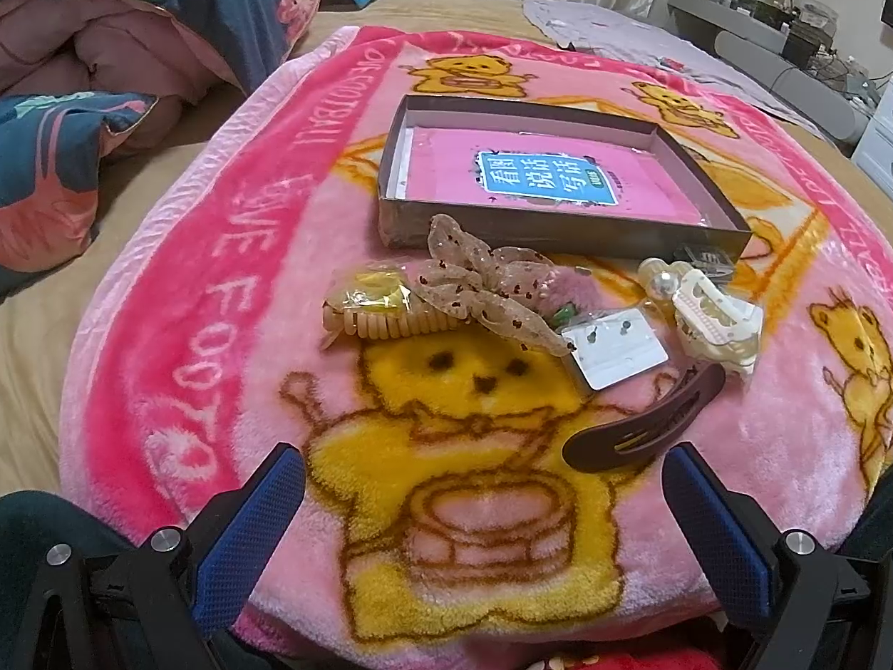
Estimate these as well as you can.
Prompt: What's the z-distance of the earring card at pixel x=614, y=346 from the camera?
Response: 245mm

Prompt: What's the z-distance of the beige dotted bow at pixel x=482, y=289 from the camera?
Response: 249mm

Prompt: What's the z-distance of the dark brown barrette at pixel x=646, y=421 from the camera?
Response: 207mm

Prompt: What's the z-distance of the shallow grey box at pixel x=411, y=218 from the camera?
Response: 287mm

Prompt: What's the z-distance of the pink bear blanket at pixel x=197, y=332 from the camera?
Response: 240mm

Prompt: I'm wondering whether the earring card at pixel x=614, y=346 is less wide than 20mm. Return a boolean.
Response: False

